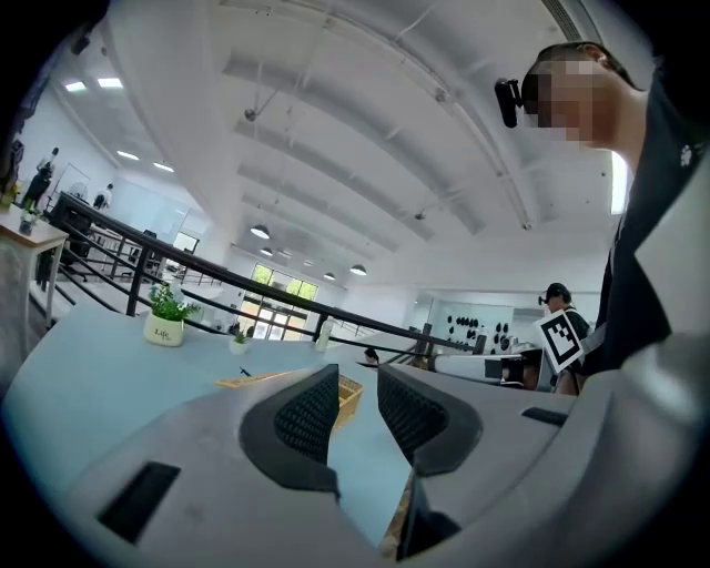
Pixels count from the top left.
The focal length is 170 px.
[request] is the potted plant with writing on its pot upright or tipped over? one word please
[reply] upright
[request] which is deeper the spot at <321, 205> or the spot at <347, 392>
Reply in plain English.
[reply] Looking at the spot at <321, 205> and the spot at <347, 392>, the one further back is the spot at <321, 205>.
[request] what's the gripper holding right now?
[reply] nothing
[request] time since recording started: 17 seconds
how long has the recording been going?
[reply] 17 seconds
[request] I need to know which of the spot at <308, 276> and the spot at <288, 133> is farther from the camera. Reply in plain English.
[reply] In terms of distance to the camera, between the spot at <308, 276> and the spot at <288, 133> the larger belongs to the spot at <308, 276>.
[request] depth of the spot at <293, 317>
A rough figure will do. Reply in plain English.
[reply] Judging by eye, the spot at <293, 317> is 6.8 m from the camera.
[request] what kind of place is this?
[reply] it's a big, bright indoor space with a white ceiling and a light blue table in front.
